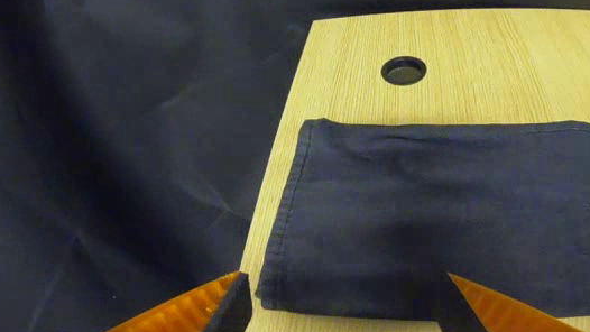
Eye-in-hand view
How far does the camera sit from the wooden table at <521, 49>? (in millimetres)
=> 368 millimetres
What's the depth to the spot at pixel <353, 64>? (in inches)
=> 17.3 inches
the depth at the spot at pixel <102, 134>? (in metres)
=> 0.547 metres
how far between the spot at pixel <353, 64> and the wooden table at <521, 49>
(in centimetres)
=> 22.4 centimetres
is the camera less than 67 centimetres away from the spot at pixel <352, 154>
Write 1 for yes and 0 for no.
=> 1
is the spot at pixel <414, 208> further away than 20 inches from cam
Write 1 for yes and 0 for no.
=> 0
